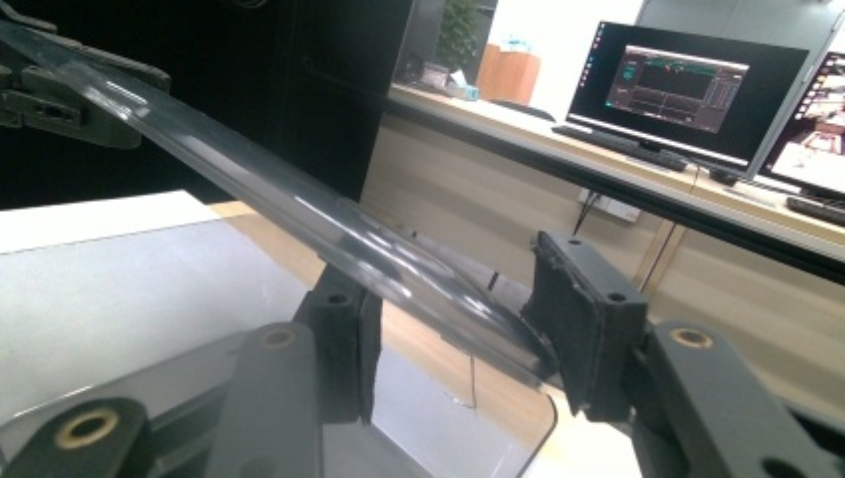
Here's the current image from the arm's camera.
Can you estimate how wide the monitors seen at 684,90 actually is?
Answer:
35.2 cm
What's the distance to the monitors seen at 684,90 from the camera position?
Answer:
138.9 cm
